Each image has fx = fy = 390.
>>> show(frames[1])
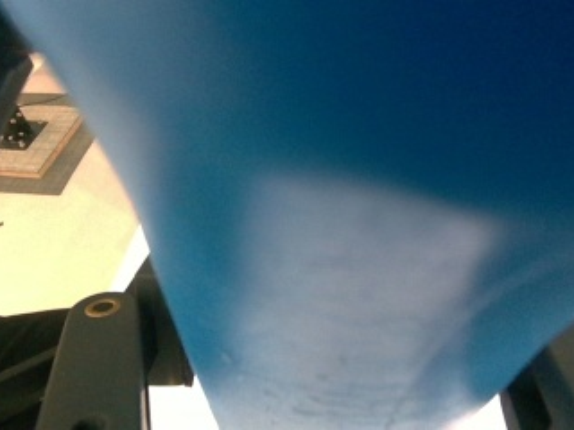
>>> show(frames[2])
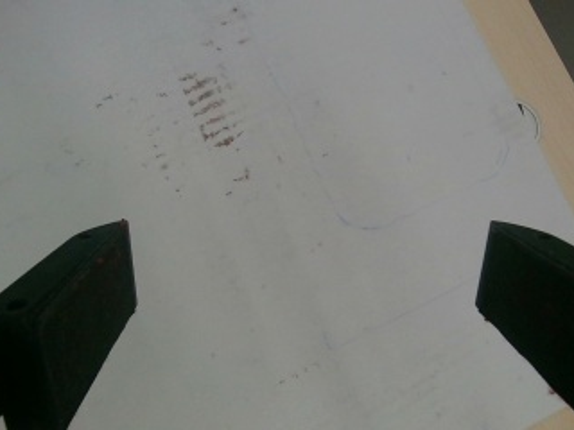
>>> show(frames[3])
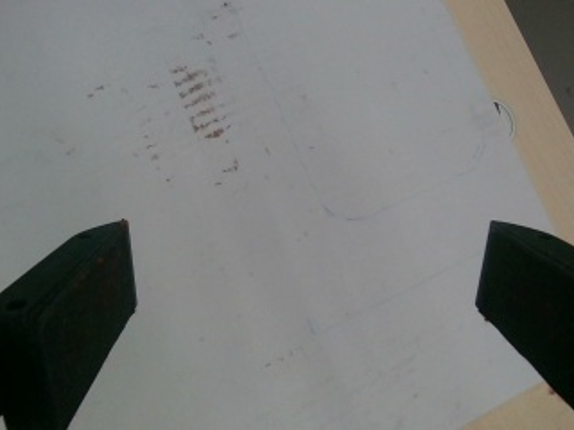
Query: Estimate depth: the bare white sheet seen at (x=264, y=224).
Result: From the look of it, the bare white sheet seen at (x=264, y=224) is 33.3 cm from the camera.
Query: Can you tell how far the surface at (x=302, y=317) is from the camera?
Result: The z-distance from the camera to the surface at (x=302, y=317) is 32.8 cm.
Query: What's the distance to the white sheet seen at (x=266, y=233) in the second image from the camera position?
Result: The distance from the camera to the white sheet seen at (x=266, y=233) in the second image is 32.1 cm.
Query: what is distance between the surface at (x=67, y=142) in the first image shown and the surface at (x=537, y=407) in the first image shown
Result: Straight-line distance, the surface at (x=67, y=142) in the first image shown to the surface at (x=537, y=407) in the first image shown: 185.4 cm.
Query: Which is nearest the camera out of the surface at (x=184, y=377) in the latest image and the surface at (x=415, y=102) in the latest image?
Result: Between the surface at (x=184, y=377) in the latest image and the surface at (x=415, y=102) in the latest image, the one that comes first in depth is the surface at (x=184, y=377) in the latest image.
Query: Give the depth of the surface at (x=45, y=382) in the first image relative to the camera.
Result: The surface at (x=45, y=382) in the first image lies at roughly 6.8 cm from the camera.
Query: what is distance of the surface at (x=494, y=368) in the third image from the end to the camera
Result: The z-distance from the camera to the surface at (x=494, y=368) in the third image from the end is 7.0 cm.
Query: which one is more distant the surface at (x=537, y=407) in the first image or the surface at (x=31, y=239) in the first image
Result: In terms of distance to the camera, between the surface at (x=537, y=407) in the first image and the surface at (x=31, y=239) in the first image the larger belongs to the surface at (x=31, y=239) in the first image.
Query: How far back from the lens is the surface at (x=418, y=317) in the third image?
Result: The z-distance from the camera to the surface at (x=418, y=317) in the third image is 34.8 cm.
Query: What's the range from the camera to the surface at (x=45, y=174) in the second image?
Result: The distance between the lens and the surface at (x=45, y=174) in the second image is 30.2 cm.
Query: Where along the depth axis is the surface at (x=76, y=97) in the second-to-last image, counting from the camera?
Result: The distance between the lens and the surface at (x=76, y=97) in the second-to-last image is 31.5 cm.
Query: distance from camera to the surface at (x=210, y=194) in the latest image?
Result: From the lens, the surface at (x=210, y=194) in the latest image is about 32.8 cm away.
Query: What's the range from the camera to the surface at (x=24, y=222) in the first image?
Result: The depth at the surface at (x=24, y=222) in the first image is 128.3 cm.
